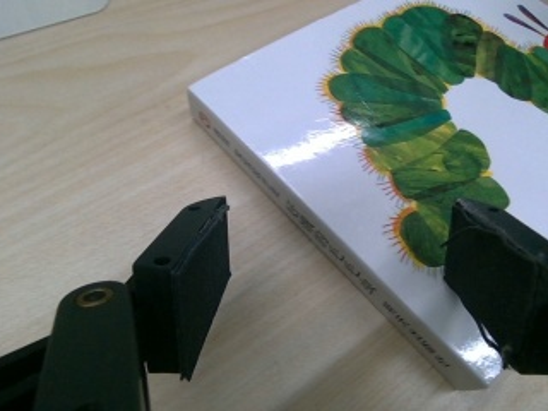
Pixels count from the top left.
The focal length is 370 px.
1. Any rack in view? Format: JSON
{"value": false}
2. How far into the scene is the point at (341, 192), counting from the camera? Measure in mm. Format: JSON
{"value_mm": 117}
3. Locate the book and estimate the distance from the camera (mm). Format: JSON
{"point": [475, 154], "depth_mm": 127}
